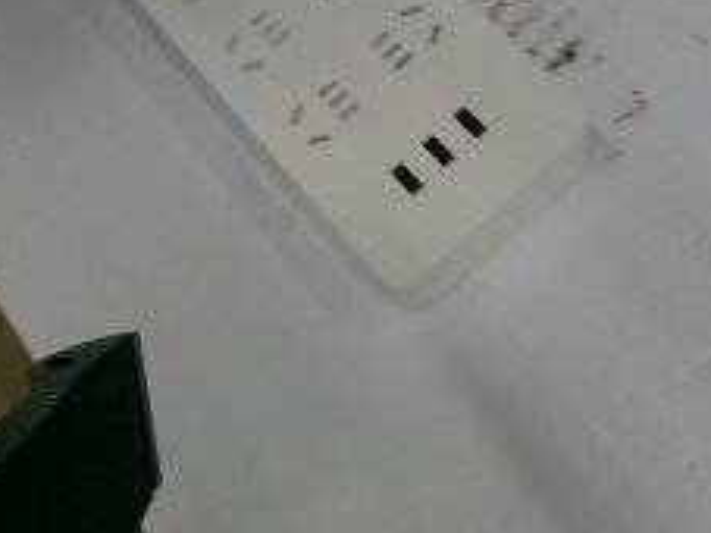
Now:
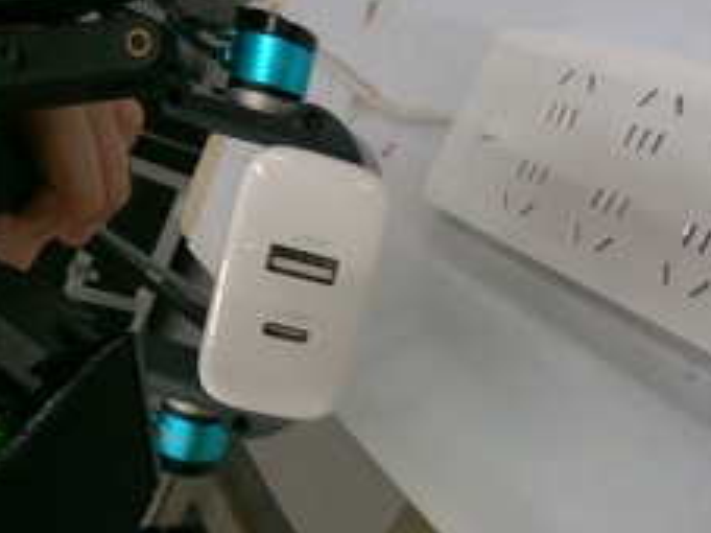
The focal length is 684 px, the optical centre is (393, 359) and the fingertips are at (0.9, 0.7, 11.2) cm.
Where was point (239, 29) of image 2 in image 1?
out of view
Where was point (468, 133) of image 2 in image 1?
out of view
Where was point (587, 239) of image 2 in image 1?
[239, 55]
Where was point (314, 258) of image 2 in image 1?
out of view
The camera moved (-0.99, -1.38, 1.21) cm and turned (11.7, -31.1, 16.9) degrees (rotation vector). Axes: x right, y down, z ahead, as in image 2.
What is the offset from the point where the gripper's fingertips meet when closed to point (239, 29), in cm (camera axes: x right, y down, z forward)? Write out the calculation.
In image 1: out of view, so can't triangulate
Depth ≈ 13.0 cm
Right of the camera = (x - centre x) × depth / focal length = (239 - 393) × 13.0 / 684 = -2.9 cm
Down from the camera = (y - centre y) × depth / focal length = (29 - 359) × 13.0 / 684 = -6.3 cm
From the fingertips = (right, down, depth) - fingertips = (-2.9, -6.3, 13.0) - (0.9, 0.7, 11.2) = (-3.8, -7.0, 1.8) cm
Between the fingers? no
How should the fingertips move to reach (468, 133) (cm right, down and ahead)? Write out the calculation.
In image 1: out of view, so can't triangulate
Depth ≈ 31.0 cm
Right of the camera = (x - centre x) × depth / focal length = (468 - 393) × 31.0 / 684 = 3.4 cm
Down from the camera = (y - centre y) × depth / focal length = (133 - 359) × 31.0 / 684 = -10.2 cm
From the fingertips = (right, down, depth) - fingertips = (3.4, -10.2, 31.0) - (0.9, 0.7, 11.2) = (2.5, -10.9, 19.8) cm
Between the fingers? no
